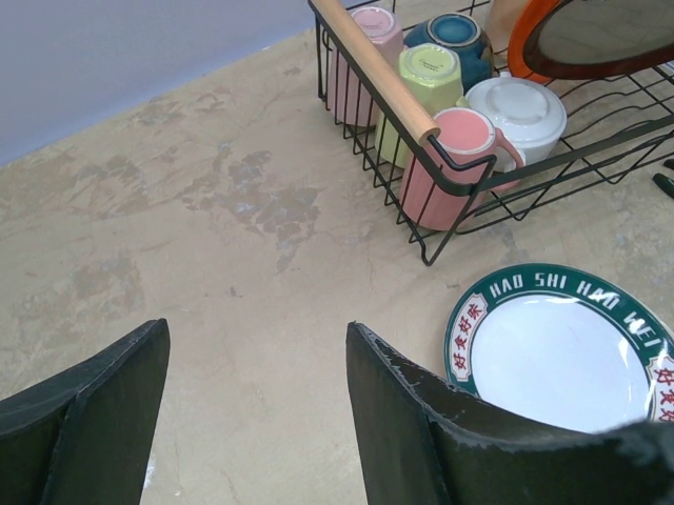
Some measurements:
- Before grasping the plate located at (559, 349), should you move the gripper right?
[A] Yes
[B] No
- A
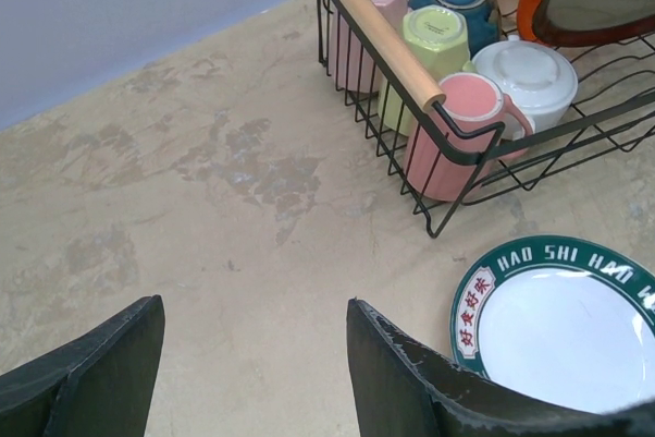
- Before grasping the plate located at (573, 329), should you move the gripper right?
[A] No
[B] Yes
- B
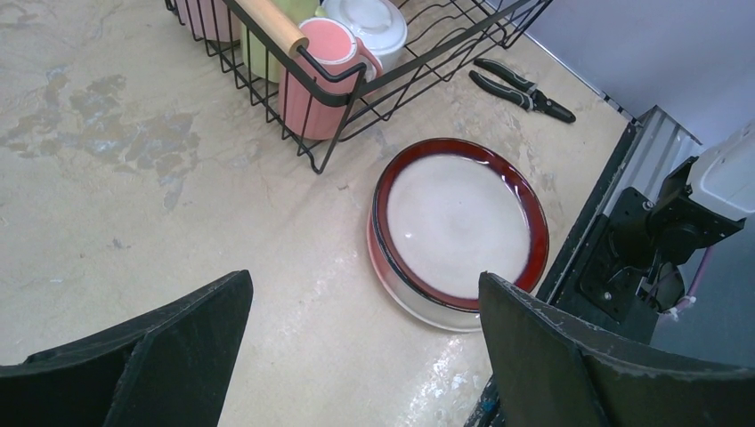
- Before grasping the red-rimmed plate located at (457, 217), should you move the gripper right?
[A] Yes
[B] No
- A
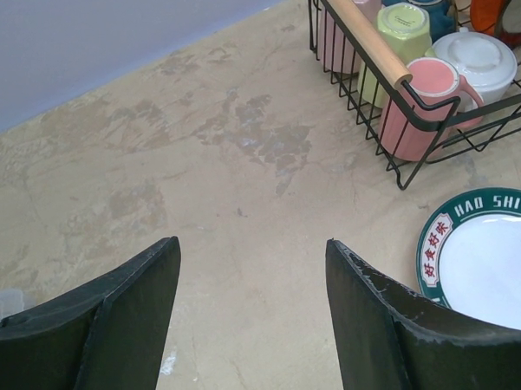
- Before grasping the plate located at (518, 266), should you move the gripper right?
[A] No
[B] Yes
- B
